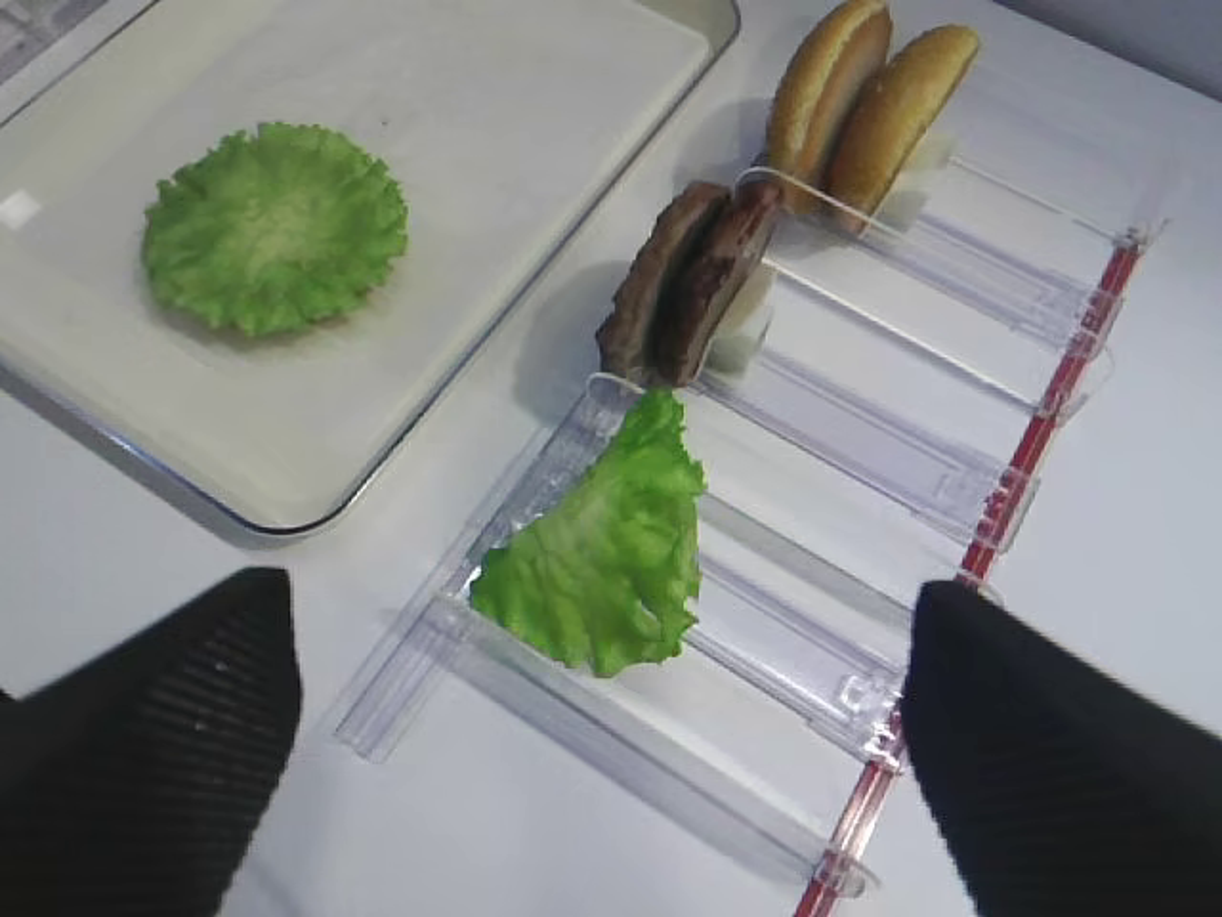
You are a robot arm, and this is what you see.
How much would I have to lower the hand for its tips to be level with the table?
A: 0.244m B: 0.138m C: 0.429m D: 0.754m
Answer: A
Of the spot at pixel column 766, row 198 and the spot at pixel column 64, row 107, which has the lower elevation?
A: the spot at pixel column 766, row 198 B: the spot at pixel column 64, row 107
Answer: B
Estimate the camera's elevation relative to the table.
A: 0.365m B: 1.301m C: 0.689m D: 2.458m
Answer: A
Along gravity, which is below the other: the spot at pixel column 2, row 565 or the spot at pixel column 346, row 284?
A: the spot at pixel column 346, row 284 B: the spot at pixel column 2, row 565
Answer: B
